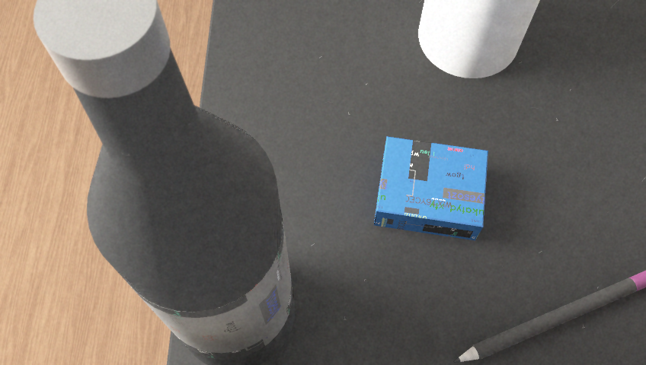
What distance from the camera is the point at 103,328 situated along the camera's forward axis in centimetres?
138.7

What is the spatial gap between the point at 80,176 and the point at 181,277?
1.37 meters

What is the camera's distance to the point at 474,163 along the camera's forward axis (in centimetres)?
45.5

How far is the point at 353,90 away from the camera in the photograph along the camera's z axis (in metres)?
0.51

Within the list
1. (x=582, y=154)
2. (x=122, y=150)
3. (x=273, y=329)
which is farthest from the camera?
(x=582, y=154)

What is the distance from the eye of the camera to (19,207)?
149.8cm

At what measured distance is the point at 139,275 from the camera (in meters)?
0.25

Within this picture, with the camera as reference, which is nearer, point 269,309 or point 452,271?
point 269,309

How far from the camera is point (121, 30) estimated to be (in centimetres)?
16.5

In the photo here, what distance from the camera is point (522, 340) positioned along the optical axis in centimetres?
42.6

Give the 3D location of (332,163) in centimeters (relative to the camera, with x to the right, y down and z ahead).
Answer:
(0.7, -1.3, 48.6)

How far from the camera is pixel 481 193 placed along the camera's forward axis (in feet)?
1.46

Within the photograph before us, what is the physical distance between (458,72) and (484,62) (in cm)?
2.3

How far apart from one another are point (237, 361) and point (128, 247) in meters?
0.17

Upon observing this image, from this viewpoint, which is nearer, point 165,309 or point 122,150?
point 122,150

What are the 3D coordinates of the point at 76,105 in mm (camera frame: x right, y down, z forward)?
(-582, -183, 1608)

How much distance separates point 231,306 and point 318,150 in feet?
0.70
